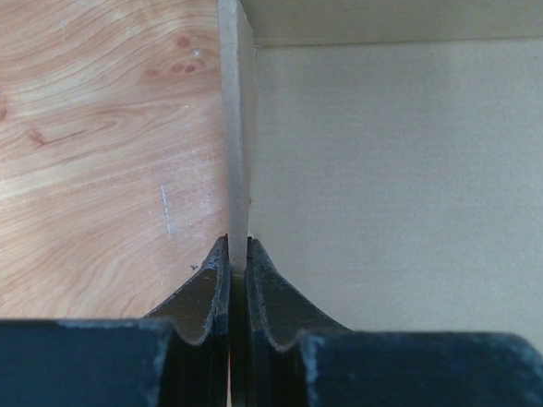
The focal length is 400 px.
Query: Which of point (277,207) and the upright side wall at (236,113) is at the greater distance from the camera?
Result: point (277,207)
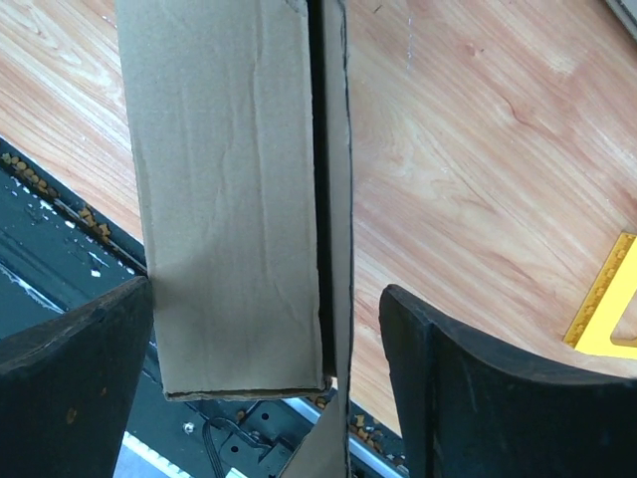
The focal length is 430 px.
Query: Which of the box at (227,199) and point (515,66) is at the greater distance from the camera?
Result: point (515,66)
